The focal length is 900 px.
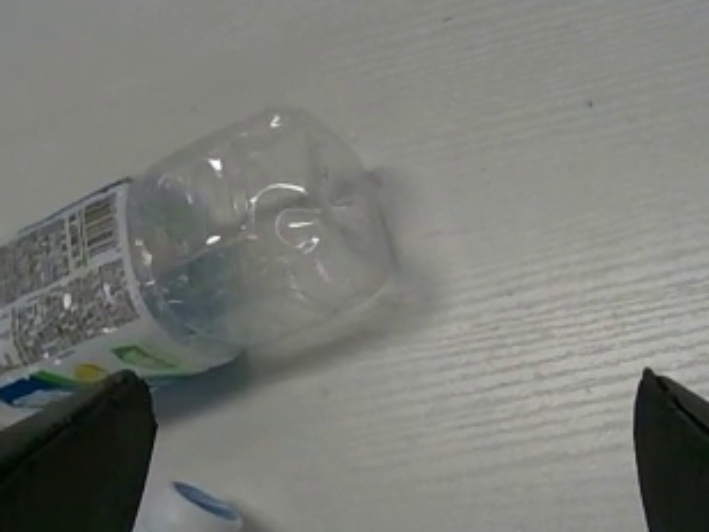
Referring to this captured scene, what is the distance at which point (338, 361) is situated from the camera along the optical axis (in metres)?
0.325

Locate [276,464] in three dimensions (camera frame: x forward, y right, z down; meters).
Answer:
(0.325, -0.028, 0.072)

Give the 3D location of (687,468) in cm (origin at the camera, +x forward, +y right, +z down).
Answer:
(11.6, 4.5, 2.7)

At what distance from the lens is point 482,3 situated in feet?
1.109

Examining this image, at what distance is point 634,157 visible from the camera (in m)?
0.296

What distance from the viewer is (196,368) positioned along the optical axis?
31.5 centimetres

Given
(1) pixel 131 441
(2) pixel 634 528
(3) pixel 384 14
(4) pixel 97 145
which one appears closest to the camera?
(1) pixel 131 441

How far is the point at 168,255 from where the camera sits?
0.294 metres

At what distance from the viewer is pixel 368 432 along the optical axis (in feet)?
1.025

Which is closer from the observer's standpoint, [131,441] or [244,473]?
[131,441]

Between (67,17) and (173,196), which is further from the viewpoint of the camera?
(67,17)

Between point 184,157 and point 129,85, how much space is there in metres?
0.117

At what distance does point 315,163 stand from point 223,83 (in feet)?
0.348

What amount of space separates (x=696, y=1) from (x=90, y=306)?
0.747 feet

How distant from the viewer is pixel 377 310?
323mm

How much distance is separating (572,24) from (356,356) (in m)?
0.142

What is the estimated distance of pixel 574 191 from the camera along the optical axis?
302 millimetres

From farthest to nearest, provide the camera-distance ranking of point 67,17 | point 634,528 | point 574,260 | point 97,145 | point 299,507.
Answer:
1. point 67,17
2. point 97,145
3. point 299,507
4. point 574,260
5. point 634,528

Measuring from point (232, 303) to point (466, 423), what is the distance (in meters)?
0.087

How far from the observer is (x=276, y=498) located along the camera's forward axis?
32.1 centimetres

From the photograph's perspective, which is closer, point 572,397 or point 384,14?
point 572,397

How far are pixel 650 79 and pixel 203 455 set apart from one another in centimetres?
21.0

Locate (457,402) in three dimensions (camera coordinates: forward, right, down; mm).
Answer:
(300, 35, 46)
